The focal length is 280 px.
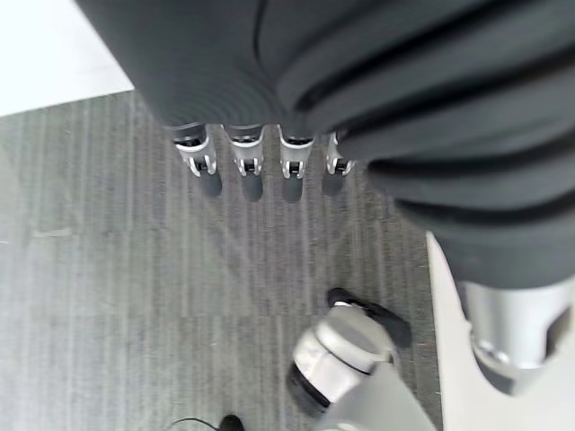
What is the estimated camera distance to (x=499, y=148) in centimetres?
5.2

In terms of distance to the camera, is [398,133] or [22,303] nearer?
[398,133]

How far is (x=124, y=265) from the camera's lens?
754mm

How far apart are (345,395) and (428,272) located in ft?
1.509

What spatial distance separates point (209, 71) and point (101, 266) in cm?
87.2

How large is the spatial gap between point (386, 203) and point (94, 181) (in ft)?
2.593

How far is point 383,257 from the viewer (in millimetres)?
630

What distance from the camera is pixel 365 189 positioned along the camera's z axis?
2.119 feet

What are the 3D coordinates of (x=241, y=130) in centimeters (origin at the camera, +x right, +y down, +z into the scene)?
(-2.7, -5.3, 14.5)

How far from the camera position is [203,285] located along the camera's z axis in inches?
28.01

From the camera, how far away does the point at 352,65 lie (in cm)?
5.6

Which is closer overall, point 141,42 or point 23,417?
point 141,42

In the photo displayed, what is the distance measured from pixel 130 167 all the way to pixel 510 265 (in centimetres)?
88.4

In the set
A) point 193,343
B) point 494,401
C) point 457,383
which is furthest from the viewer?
point 193,343

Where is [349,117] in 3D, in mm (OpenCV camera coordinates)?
(13, -27, 66)

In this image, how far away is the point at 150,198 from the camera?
753 millimetres

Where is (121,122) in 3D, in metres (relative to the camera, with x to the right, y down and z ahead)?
(-0.483, -0.307, 0.784)

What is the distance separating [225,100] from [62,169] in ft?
3.252

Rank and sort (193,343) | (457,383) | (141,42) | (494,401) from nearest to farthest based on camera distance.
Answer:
(141,42) → (494,401) → (457,383) → (193,343)

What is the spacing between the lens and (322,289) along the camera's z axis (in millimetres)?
653

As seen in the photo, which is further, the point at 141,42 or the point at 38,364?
the point at 38,364

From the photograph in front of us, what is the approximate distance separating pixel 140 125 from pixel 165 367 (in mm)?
652

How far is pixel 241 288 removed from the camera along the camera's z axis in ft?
2.273
